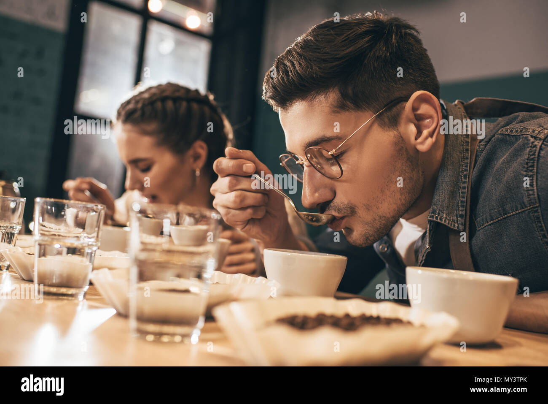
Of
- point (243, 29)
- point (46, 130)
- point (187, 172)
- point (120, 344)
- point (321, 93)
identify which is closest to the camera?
point (120, 344)

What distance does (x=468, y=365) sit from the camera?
44 cm

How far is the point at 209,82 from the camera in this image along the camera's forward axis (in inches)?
193

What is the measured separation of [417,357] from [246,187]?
847 mm

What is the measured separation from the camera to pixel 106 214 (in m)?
1.66

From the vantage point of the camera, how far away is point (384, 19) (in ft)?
4.17

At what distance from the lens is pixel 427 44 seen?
138 inches

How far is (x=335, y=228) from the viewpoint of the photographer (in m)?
1.22

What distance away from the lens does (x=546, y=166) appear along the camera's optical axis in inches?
37.1

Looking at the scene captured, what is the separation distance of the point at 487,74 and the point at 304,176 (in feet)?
8.46

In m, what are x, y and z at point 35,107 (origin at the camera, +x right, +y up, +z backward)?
(-2.05, 0.81, -3.73)

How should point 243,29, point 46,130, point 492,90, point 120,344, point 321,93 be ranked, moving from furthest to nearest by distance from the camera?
point 243,29, point 46,130, point 492,90, point 321,93, point 120,344

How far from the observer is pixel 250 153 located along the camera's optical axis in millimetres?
1178

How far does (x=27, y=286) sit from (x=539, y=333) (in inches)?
33.7

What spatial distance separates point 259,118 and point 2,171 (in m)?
3.14

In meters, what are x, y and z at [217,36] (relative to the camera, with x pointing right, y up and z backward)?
(-0.63, 1.85, -4.87)

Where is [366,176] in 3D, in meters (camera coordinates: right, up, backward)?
(0.25, 0.07, -1.17)

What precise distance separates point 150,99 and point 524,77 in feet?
7.94

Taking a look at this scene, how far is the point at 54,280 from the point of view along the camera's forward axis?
0.63 m

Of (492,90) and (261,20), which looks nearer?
(492,90)

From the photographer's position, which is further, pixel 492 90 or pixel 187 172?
pixel 492 90

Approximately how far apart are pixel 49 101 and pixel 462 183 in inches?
146
